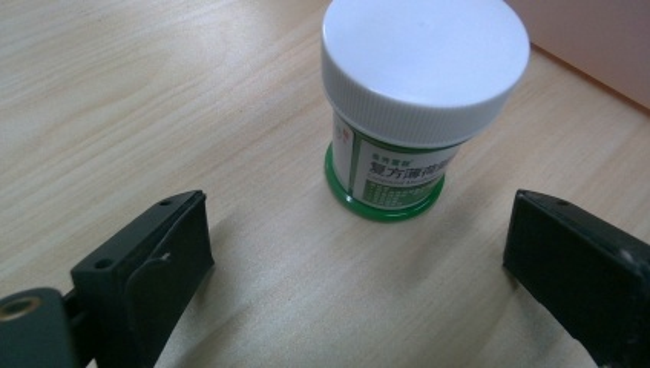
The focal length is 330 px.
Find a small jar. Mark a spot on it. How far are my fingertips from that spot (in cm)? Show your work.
Where the fingertips would meet: at (353, 206), depth ≈ 11.4 cm
Small jar: at (425, 57), depth ≈ 6.1 cm
Forward = object depth − fingertip depth = 6.1 − 11.4 = -5.3 cm
Right of the fingertips ≈ 0.9 cm
Down from the fingertips ≈ -3.1 cm
Total distance = √(forward² + right² + down²) = √((-5.3)² + 0.9² + (-3.1)²) = 6.2 cm
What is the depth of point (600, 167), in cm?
11.4
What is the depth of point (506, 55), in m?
0.061
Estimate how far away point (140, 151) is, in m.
0.116
